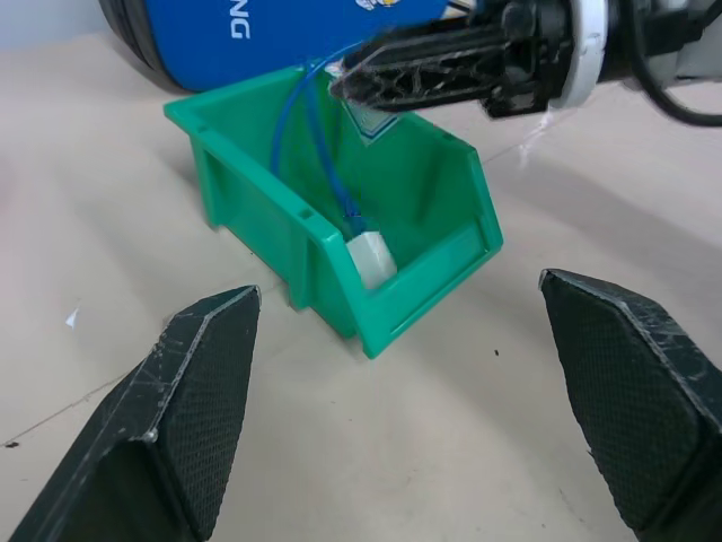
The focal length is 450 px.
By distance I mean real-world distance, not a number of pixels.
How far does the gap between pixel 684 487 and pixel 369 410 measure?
0.569 feet

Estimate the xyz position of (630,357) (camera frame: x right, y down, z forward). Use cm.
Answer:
(4.3, 1.3, 7.0)

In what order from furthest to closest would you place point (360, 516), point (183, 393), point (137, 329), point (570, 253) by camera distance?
point (570, 253)
point (137, 329)
point (360, 516)
point (183, 393)

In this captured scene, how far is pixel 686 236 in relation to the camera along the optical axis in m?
0.34

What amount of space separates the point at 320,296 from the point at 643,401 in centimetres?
18.9

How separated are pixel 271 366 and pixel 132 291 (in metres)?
0.10

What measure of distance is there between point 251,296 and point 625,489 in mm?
77

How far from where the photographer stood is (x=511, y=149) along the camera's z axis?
1.333 feet

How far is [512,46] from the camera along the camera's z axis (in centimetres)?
17.1

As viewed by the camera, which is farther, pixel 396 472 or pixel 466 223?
pixel 466 223

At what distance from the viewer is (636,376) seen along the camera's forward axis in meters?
0.07

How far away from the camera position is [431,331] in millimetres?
259

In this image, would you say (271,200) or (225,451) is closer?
(225,451)

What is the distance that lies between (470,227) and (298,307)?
0.11 metres

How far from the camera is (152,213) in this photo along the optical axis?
30.3 cm

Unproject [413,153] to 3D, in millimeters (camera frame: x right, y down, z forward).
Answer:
(31, -74, 271)

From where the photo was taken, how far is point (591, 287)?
3.17 inches

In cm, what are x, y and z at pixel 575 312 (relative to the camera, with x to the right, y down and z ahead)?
(4.1, 0.7, 8.4)

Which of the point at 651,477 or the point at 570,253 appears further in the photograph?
the point at 570,253

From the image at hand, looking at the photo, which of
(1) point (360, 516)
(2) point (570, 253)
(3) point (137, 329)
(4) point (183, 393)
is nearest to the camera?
(4) point (183, 393)

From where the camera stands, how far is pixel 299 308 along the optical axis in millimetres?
260

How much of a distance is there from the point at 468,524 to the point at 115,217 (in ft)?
0.92

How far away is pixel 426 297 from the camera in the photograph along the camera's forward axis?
246 millimetres
